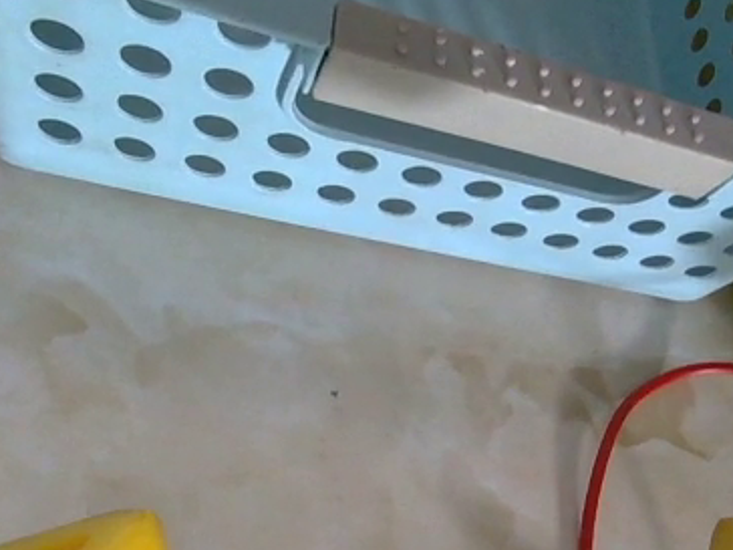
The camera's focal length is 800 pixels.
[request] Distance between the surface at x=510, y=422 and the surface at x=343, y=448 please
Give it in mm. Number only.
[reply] 45
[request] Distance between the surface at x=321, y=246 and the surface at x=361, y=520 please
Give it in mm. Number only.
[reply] 67
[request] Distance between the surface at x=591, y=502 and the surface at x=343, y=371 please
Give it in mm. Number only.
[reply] 70
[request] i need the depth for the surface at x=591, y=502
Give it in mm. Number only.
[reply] 193
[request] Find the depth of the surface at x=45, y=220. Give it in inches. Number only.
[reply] 7.2
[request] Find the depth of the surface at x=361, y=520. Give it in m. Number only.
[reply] 0.176
